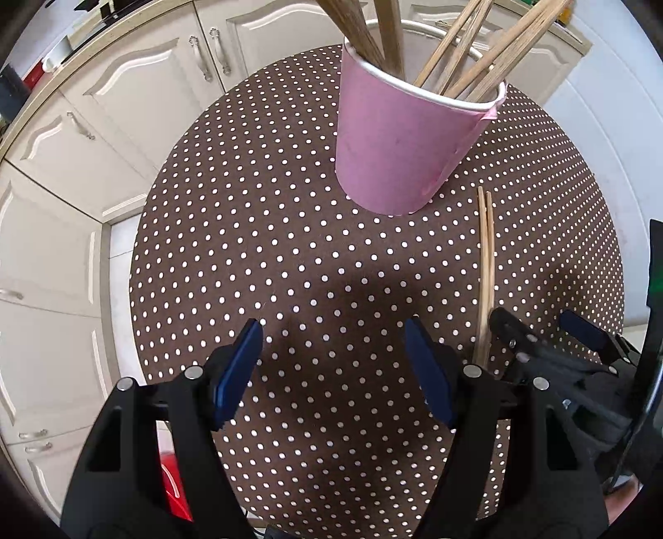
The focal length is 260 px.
> Which would the camera see as farther away: pixel (332, 212) or pixel (366, 152)?
pixel (332, 212)
> Which would the camera see as farther away: pixel (381, 356) or pixel (532, 238)?
pixel (532, 238)
> depth from camera for pixel (256, 159)
7 in
> the depth at pixel (327, 283)?
6 in
